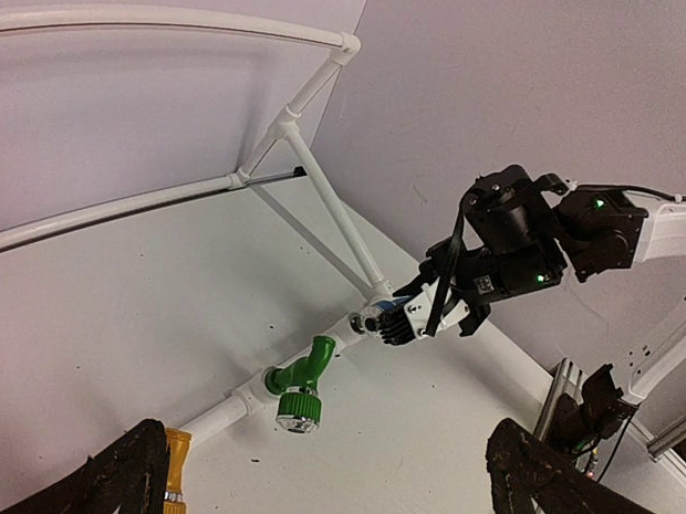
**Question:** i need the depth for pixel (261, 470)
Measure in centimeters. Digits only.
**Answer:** 34.7

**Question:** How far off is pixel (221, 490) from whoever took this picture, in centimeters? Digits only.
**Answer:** 31.4

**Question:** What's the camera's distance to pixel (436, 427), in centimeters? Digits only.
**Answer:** 46.5

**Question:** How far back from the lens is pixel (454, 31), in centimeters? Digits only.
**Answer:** 60.0

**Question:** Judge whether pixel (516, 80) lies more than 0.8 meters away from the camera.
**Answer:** No

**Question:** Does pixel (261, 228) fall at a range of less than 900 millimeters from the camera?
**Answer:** Yes

